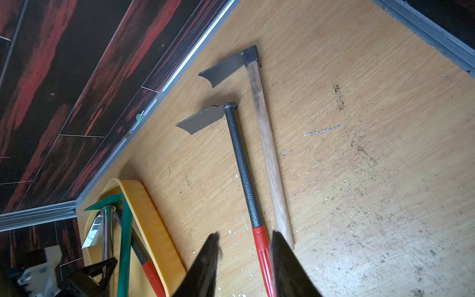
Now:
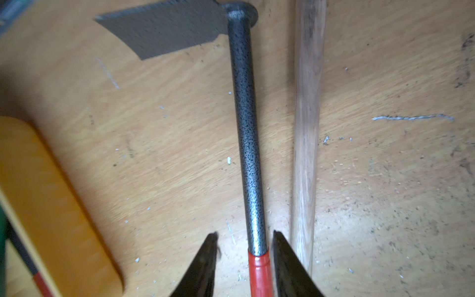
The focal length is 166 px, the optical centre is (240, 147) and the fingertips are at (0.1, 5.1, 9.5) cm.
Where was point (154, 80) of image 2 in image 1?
[197, 142]
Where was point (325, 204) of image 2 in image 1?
[292, 190]
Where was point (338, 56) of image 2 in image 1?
[279, 110]
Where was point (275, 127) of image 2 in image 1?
[257, 152]
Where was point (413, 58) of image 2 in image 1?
[314, 102]
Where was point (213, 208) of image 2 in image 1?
[232, 207]
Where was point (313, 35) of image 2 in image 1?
[259, 106]
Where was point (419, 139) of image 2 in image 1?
[331, 140]
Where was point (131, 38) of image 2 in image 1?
[187, 127]
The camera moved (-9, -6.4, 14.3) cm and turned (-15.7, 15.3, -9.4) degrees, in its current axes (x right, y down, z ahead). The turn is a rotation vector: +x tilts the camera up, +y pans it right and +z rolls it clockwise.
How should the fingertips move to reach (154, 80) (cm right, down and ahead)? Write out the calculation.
In image 1: (197, 142)
Lens distortion: small
Without the rotation = (197, 142) rotated by (15.7, -15.3, 9.4) degrees = (146, 79)
Parallax in x = 146 - 154 = -8 px, too small to triangulate
Depth by eye ≈ 21.2 cm
Right of the camera ≈ -11.0 cm
Down from the camera ≈ -8.0 cm
From the fingertips = (right, down, depth) - fingertips = (-11.0, -8.0, 21.2) - (0.1, 5.1, 9.5) = (-11.1, -13.1, 11.7) cm
Is that point where the fingertips would close? no
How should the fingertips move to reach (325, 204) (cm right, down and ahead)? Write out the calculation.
In image 1: (292, 190)
Lens distortion: small
Without the rotation = (292, 190) rotated by (15.7, -15.3, 9.4) degrees = (242, 147)
Parallax in x = 242 - 325 = -83 px
Pixels from centre = 242 - 240 = 2 px
Depth = (focal length · move right - pixels from centre · move ahead) / parallax = (166 · (-9) - 2 · 14.3) / (-83) = (-1494 - 28.6) / (-83) = -1522.6 / (-83) = 18.3 cm
Right of the camera ≈ 9.3 cm
Down from the camera ≈ 5.8 cm
From the fingertips = (right, down, depth) - fingertips = (9.3, 5.8, 18.3) - (0.1, 5.1, 9.5) = (9.2, 0.7, 8.8) cm
Is that point where the fingertips would close? no
